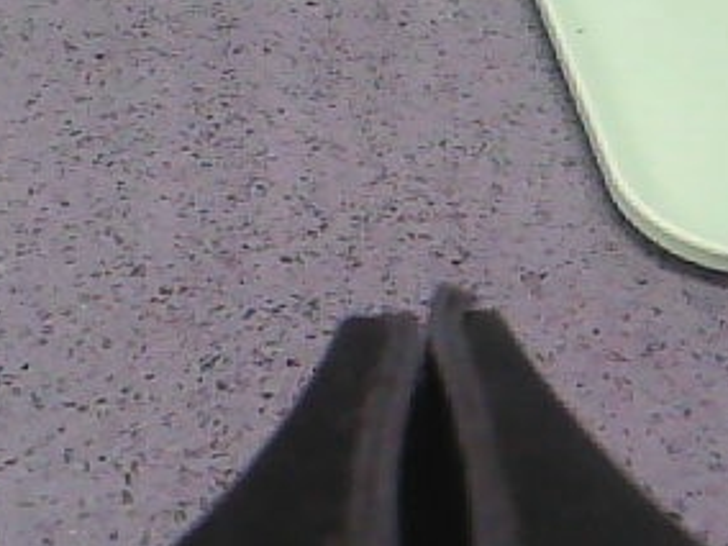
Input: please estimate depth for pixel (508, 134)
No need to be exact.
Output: Roughly 37 centimeters
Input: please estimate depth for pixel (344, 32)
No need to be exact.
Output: Roughly 40 centimeters
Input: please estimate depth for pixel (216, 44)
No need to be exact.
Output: Roughly 39 centimeters
